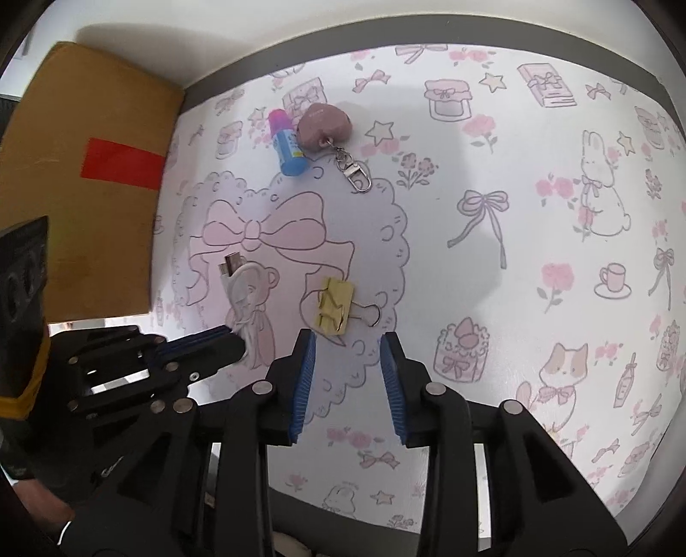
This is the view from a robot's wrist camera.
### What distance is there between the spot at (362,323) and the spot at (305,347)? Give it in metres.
Around 0.056 metres

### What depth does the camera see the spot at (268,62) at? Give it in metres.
Around 0.178 metres

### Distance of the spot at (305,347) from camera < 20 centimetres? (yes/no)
Yes

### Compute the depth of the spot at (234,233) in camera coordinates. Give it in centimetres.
Around 18.7 centimetres

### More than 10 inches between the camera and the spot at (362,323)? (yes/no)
No

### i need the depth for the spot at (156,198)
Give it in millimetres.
Around 241 millimetres

